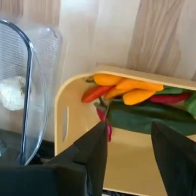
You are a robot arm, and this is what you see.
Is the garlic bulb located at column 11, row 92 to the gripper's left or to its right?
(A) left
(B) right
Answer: (A)
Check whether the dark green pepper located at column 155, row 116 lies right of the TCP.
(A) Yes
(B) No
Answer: (A)
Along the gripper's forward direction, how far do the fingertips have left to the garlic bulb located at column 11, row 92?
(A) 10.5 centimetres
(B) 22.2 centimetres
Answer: (A)
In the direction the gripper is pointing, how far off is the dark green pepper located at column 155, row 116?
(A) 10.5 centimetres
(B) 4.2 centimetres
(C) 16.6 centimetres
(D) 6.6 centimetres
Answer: (A)
